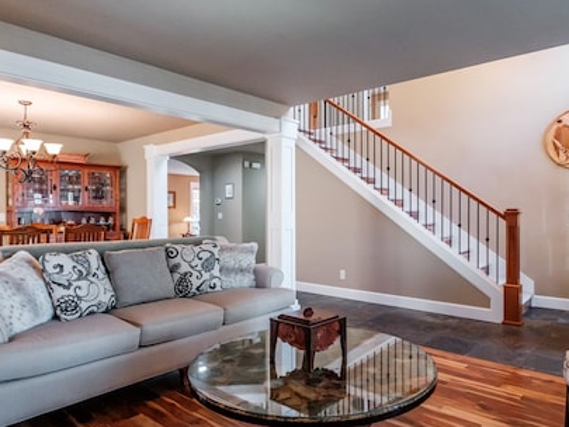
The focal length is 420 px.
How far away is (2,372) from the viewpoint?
7.08 ft

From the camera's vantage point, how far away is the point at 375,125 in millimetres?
6380

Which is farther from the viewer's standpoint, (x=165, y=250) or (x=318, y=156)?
(x=318, y=156)

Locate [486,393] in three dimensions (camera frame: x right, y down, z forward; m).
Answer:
(1.29, 1.15, 2.52)

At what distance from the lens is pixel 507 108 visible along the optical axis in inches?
197

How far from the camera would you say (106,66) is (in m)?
3.36

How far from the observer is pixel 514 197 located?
4967 mm

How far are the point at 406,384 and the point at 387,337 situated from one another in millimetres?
665

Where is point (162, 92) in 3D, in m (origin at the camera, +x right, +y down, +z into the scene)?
(-1.03, -1.04, 3.71)

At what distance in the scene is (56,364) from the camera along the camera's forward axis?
232 centimetres

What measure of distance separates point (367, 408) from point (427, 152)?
4817 mm

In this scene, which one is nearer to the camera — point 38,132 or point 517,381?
point 517,381

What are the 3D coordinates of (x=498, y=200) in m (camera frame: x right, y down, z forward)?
(2.76, -0.17, 5.11)

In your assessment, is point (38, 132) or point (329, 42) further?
point (38, 132)

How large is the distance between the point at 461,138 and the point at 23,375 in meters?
5.21

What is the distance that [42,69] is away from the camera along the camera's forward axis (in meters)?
3.03

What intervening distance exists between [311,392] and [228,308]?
1531 millimetres

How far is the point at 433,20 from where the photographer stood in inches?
101

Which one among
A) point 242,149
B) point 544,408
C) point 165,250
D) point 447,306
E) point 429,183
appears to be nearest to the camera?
point 544,408

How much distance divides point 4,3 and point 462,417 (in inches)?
140

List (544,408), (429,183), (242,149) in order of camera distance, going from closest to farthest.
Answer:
1. (544,408)
2. (429,183)
3. (242,149)

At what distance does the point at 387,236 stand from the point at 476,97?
7.24 ft

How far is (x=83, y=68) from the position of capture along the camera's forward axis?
323 centimetres
